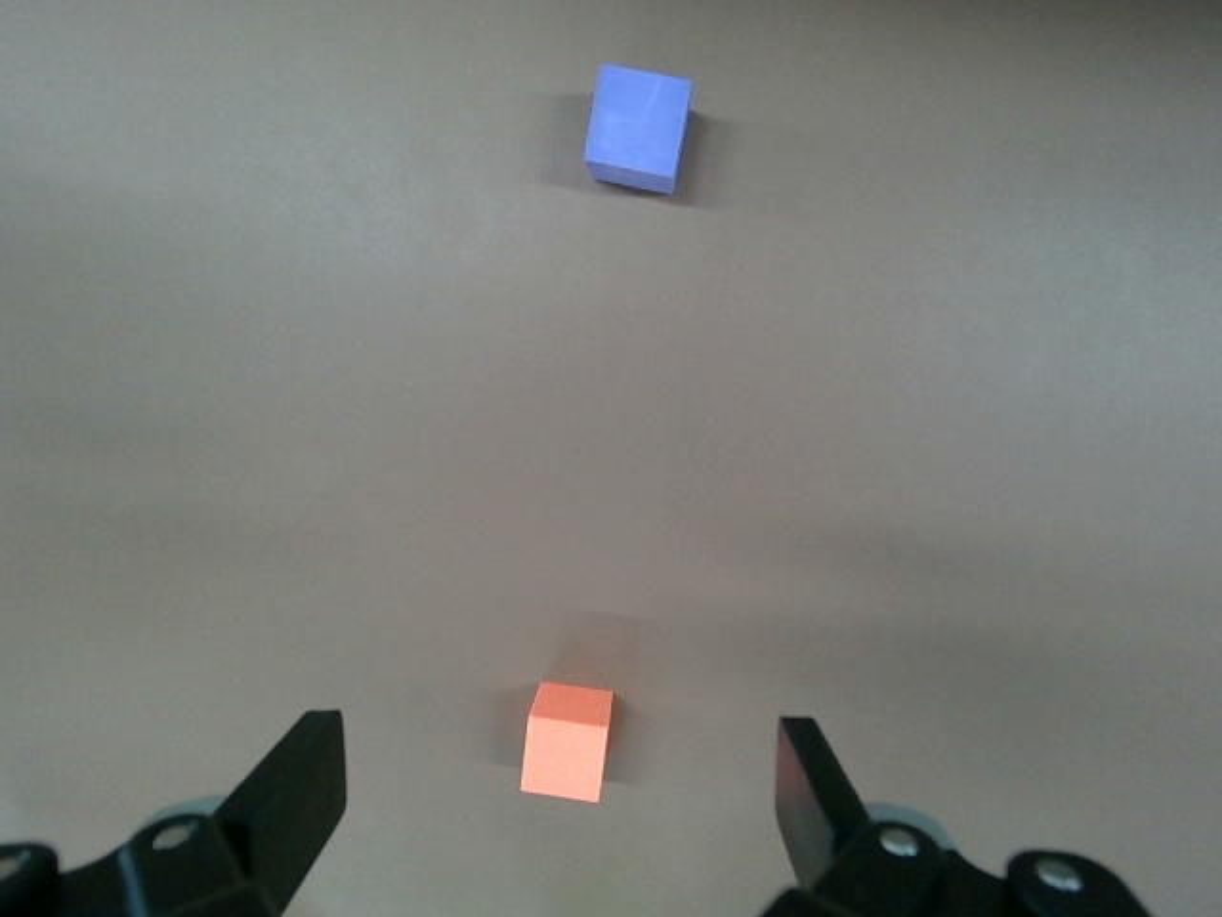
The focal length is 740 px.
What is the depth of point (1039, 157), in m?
0.514
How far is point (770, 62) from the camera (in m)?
0.514
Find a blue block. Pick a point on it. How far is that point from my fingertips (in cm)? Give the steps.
Where the fingertips would meet: at (567, 730), depth ≈ 16.4 cm
Blue block: at (638, 115), depth ≈ 46.9 cm
Ahead = object depth - fingertip depth = 46.9 - 16.4 = 30.5 cm
Right of the fingertips ≈ 2.5 cm
Down from the fingertips ≈ -28.0 cm
Distance = sqrt(ahead^2 + right^2 + down^2) = sqrt(30.5^2 + 2.5^2 + (-28.0)^2) = 41.5 cm
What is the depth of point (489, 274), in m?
0.550
